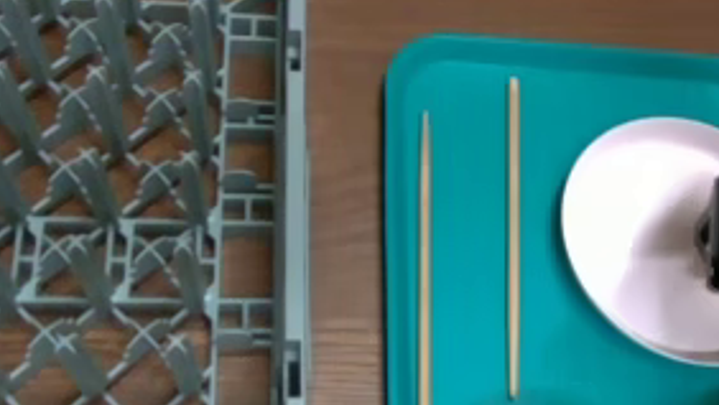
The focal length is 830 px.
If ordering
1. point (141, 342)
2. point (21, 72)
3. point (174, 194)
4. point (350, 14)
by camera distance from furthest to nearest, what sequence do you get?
point (350, 14), point (21, 72), point (174, 194), point (141, 342)

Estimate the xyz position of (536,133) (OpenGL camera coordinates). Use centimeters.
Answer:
(12.8, 4.8, -59.3)

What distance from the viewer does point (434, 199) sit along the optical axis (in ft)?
1.831

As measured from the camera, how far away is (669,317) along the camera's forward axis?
0.529 meters

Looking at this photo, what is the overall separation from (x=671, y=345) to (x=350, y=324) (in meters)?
0.209

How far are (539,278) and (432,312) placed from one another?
0.077 m

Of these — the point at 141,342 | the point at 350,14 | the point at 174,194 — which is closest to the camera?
the point at 141,342

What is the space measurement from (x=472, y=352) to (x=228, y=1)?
29.9cm

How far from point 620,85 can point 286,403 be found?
37.6 centimetres

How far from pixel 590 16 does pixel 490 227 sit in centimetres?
21.2

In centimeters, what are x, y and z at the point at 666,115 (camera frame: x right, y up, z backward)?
(23.0, 6.5, -61.2)

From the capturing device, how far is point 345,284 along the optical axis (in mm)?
527

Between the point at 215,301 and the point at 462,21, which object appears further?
the point at 462,21

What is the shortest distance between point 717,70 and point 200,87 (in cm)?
38.3

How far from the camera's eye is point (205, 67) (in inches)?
22.12

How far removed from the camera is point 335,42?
0.616 m

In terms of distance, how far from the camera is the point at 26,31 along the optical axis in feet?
1.777

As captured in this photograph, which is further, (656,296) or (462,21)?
(462,21)

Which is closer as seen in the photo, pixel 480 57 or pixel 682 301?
pixel 682 301

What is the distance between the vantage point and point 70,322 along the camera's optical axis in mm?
472

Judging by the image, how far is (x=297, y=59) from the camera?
482mm

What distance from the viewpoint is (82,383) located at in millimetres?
444

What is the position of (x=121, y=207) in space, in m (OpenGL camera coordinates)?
(-0.145, -0.005, -0.527)
